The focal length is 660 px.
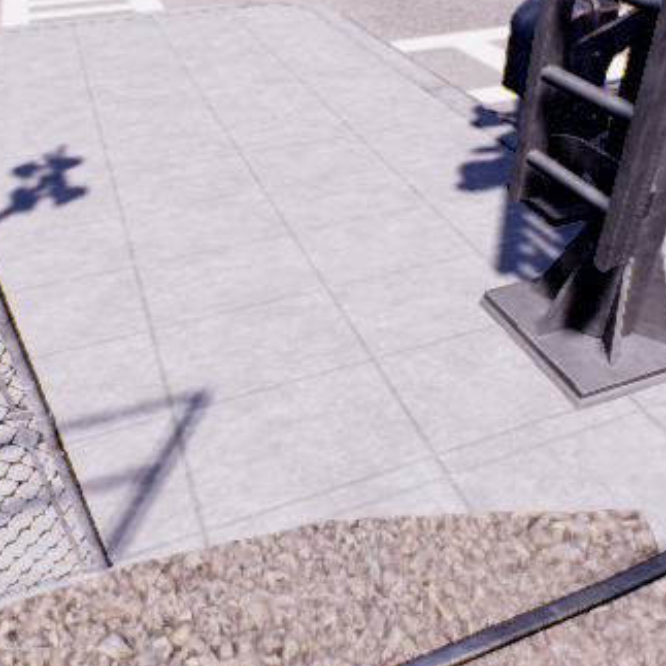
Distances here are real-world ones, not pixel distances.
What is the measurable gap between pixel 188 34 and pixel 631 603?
9.66m

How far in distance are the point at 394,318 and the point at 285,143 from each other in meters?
3.04

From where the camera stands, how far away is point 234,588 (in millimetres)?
2964

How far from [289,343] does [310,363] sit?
243mm

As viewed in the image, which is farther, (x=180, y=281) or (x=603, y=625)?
(x=180, y=281)

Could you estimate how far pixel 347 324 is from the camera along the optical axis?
442cm

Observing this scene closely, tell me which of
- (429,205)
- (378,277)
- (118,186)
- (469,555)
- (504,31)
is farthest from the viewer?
(504,31)

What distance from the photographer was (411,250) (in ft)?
16.7

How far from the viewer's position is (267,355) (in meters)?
4.20

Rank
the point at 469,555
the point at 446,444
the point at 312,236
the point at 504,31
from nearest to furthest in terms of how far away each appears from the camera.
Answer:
the point at 469,555 → the point at 446,444 → the point at 312,236 → the point at 504,31

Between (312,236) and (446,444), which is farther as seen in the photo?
(312,236)

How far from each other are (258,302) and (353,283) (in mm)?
703

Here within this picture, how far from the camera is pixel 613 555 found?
10.1 feet

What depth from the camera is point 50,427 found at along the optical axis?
2.47 meters

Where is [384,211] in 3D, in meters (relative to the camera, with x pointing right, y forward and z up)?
(0.44, 5.58, 1.05)

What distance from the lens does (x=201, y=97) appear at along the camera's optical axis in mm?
7741

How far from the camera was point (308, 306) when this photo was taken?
4.58 metres

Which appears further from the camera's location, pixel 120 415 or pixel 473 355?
pixel 473 355

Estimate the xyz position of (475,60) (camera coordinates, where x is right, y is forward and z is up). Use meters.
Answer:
(2.08, 9.45, 4.00)

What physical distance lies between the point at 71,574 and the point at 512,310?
117 inches

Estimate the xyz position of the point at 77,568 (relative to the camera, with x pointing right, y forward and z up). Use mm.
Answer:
(-1156, 3046, -1055)

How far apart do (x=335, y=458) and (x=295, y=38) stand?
7890mm

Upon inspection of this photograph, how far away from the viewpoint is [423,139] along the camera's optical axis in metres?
6.71
